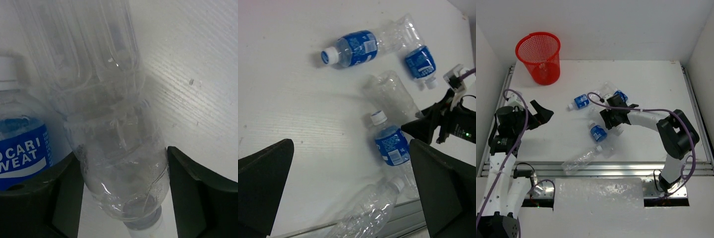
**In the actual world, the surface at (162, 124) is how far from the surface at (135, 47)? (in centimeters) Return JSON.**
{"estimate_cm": 6.8}

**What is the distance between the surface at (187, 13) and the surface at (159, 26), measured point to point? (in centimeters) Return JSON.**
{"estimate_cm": 2.3}

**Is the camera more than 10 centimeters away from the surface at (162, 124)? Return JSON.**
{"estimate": true}

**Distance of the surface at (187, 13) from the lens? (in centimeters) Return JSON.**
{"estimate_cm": 14.4}

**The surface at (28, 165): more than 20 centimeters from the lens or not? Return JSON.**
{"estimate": false}

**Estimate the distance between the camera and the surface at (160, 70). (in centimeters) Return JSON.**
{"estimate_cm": 15.6}

